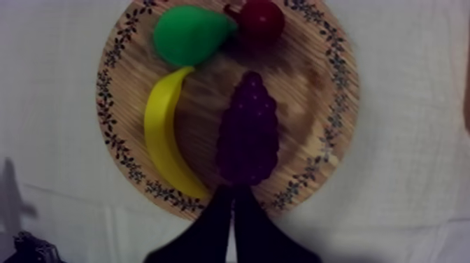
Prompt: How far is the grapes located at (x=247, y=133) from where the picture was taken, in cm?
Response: 25.9 cm

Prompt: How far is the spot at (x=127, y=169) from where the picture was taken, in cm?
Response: 31.0 cm

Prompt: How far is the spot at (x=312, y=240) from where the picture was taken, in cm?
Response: 32.1 cm

